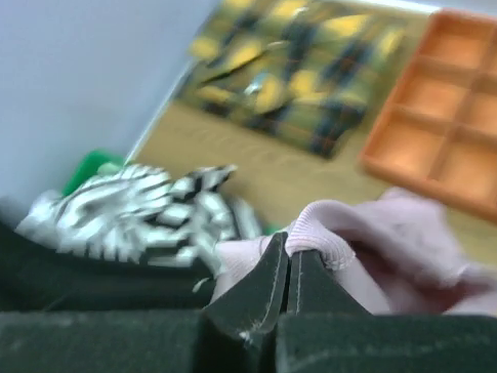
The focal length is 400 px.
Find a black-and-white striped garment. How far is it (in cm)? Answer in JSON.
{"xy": [133, 215], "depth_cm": 54.6}
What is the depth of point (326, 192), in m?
0.56
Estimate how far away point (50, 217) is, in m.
0.52
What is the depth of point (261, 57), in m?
0.63
